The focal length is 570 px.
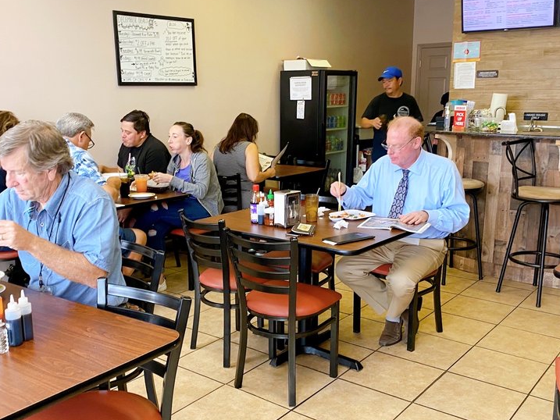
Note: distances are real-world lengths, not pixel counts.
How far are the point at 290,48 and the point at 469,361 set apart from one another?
14.1ft

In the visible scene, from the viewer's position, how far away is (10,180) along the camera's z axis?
1.96m

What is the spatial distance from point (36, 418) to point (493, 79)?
5501 millimetres

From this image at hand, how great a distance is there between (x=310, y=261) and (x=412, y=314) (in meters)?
0.67

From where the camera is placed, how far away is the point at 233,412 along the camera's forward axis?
8.55 feet

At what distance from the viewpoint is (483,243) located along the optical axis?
4.71 metres

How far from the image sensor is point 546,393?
2813 mm

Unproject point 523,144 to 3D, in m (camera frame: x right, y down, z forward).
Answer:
(1.87, -0.50, 4.49)

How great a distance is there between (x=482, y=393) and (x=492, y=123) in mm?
2787

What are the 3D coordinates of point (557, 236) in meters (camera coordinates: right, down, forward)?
(2.11, 0.21, 4.45)

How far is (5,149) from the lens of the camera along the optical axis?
191 centimetres

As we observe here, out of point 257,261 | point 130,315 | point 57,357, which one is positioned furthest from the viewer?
point 257,261

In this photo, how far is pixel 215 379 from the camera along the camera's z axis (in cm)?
294

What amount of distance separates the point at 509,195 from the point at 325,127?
2.31 metres

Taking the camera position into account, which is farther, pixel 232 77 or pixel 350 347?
pixel 232 77

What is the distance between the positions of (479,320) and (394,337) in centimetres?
76

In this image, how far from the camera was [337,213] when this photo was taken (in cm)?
328

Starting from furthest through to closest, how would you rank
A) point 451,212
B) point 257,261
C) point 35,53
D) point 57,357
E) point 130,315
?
point 35,53 → point 451,212 → point 257,261 → point 130,315 → point 57,357

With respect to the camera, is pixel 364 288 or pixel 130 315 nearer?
pixel 130 315

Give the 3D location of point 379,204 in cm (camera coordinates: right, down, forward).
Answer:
(60, -3, 350)

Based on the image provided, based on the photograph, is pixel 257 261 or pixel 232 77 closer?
pixel 257 261

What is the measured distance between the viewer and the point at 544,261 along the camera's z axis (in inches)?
169

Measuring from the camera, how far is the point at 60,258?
1.92 meters
